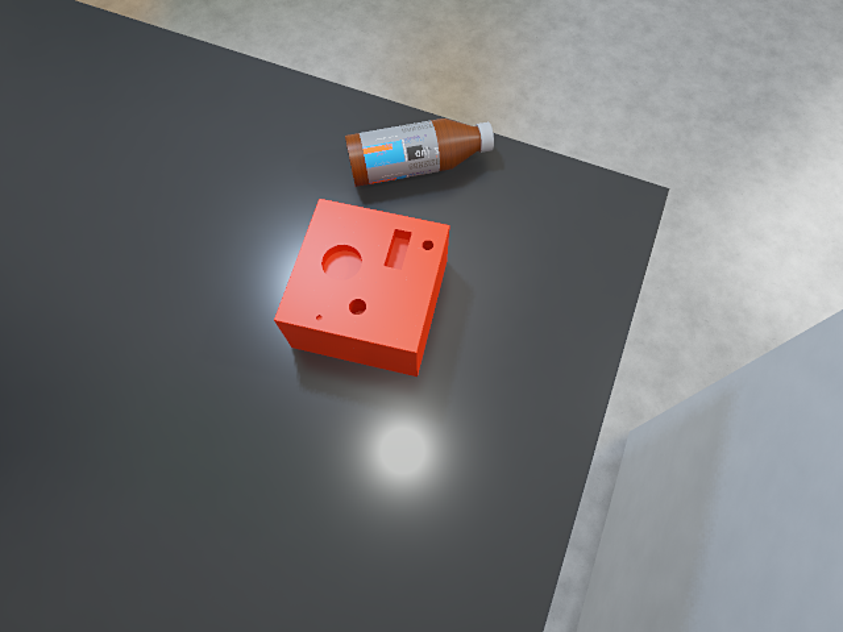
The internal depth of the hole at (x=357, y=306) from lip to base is 27 mm.
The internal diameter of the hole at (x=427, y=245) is 11 mm.
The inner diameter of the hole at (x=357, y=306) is 15 mm.
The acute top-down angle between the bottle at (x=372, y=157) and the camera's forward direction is 78 deg.
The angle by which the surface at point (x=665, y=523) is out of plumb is 0 deg.
